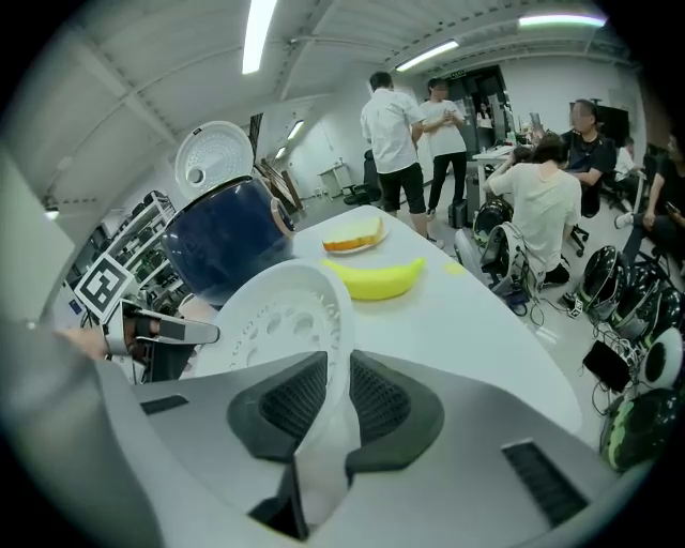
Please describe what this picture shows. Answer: A gripper holds a white perforated utensil over a white table bearing a yellow banana-shaped item, a bread-like item on a plate and a dark blue pot, while several people stand and sit in the room behind.
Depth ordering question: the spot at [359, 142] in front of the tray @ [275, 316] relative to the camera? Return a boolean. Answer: false
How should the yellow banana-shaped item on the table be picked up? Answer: Grasp it gently around the middle with light, even pressure so that it is neither crushed nor dropped.
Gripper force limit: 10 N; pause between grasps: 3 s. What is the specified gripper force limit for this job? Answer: 10 N
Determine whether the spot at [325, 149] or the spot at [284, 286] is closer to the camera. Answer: the spot at [284, 286]
